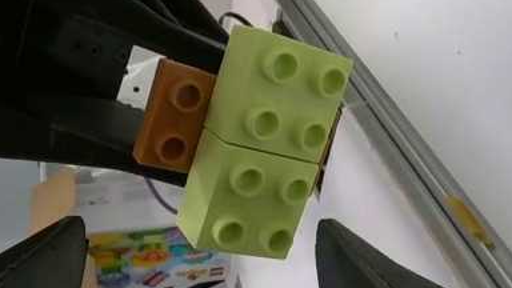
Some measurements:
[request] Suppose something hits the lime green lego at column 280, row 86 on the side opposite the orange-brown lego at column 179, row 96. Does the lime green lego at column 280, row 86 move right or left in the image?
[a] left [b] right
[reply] [a] left
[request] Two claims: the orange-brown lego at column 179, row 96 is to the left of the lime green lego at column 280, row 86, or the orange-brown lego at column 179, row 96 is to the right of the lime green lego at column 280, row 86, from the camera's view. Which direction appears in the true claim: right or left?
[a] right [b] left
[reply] [b] left
